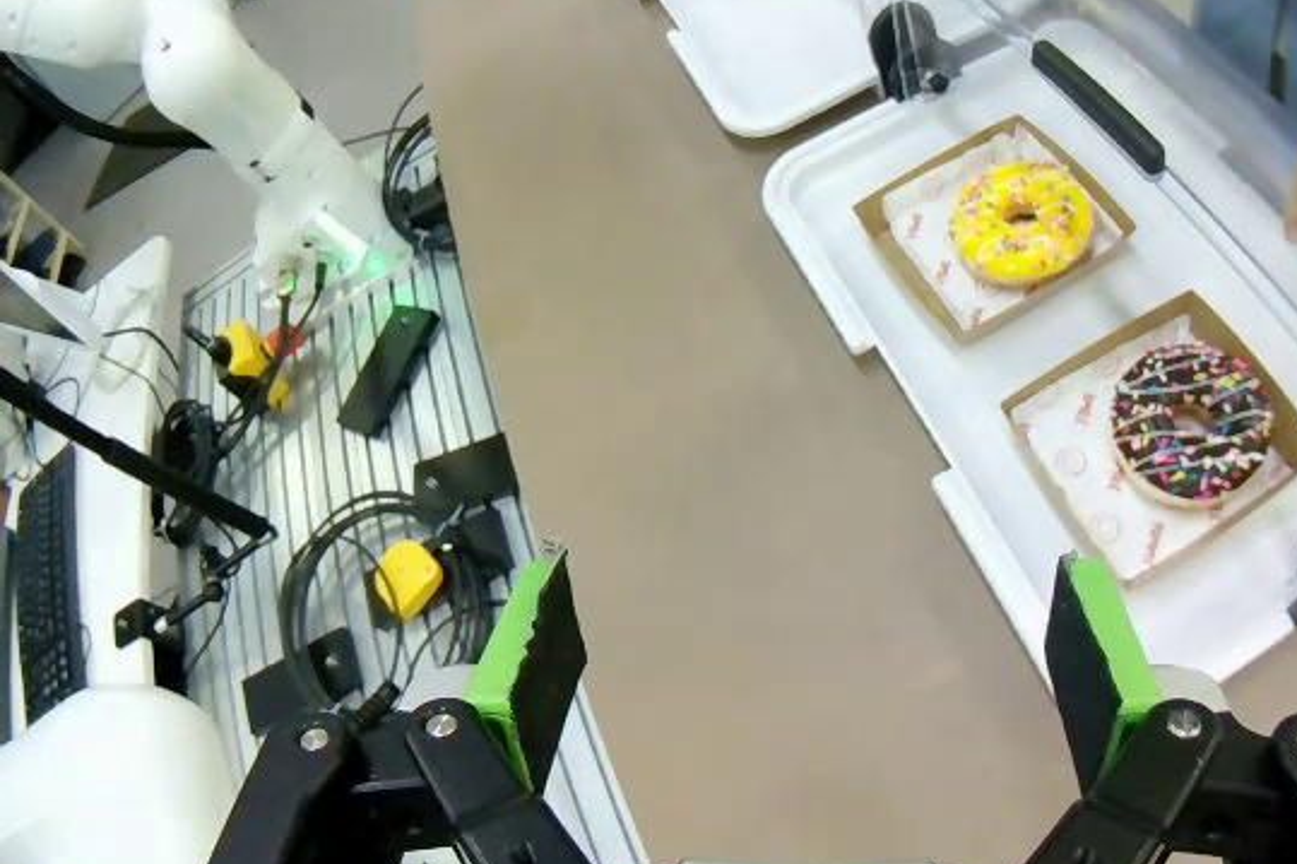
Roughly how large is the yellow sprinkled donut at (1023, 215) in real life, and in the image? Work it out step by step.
Real size ≈ 9.2 cm
Opposite edges: (951, 225), (1091, 225)
Apparent size = 1091 - 951 = 140 px
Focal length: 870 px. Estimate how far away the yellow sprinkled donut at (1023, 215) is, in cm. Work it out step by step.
Distance from the camera = focal length · real size / apparent size = 870 · 9.2 / 140 = 57.2 cm
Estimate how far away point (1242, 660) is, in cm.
37.8
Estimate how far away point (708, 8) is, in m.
0.795
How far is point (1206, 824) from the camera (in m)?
0.083
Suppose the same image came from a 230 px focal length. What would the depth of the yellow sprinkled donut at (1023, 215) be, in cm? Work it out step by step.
Distance from the camera = focal length · real size / apparent size = 230 · 9.2 / 140 = 15.1 cm
